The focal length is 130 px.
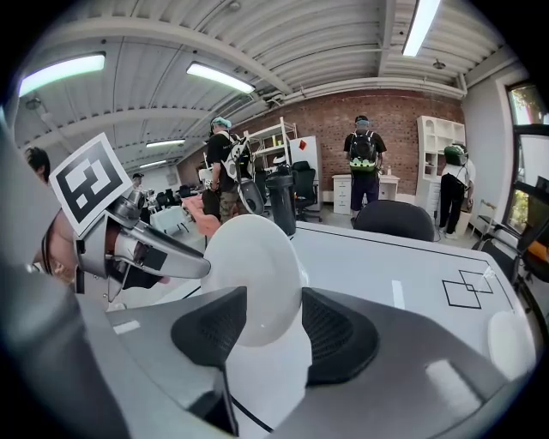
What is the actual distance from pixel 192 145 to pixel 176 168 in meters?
1.716

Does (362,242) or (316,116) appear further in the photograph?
(316,116)

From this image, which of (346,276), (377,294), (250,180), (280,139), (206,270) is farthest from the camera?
(280,139)

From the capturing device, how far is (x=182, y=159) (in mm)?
4995

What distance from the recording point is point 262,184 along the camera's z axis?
2574 millimetres

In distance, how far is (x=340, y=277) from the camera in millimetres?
237

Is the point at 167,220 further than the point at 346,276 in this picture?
Yes

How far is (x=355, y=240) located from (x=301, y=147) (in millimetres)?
2429

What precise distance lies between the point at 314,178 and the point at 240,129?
2.788 meters

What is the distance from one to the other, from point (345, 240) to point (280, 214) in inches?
8.11

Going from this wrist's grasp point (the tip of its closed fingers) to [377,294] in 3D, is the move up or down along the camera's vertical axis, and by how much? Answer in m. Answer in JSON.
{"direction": "down", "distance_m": 0.075}

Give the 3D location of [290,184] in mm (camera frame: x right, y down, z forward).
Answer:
(44, -106, 348)

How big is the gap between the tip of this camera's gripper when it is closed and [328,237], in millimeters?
317

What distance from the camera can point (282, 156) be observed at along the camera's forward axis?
2687 millimetres

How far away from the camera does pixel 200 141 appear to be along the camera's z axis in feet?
13.699

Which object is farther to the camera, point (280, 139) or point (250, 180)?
point (280, 139)

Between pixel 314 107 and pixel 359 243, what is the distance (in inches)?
128.78

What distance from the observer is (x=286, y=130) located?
2.550 metres

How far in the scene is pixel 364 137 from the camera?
126.7 cm

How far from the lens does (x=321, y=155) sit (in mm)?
2555

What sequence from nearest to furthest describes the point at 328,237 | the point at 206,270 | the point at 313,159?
the point at 206,270 < the point at 328,237 < the point at 313,159

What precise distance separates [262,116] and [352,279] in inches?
156.18

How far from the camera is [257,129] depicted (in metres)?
3.065

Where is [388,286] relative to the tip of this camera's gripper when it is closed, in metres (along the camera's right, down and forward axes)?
(0.222, 0.067, 0.078)

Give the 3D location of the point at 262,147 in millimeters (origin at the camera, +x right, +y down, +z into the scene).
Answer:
(-330, -2036, 3168)

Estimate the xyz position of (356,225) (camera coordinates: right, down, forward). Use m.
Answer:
(0.476, 0.011, 0.683)

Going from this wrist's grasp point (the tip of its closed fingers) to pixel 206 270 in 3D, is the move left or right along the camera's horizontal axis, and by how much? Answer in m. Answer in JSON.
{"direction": "left", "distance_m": 0.080}
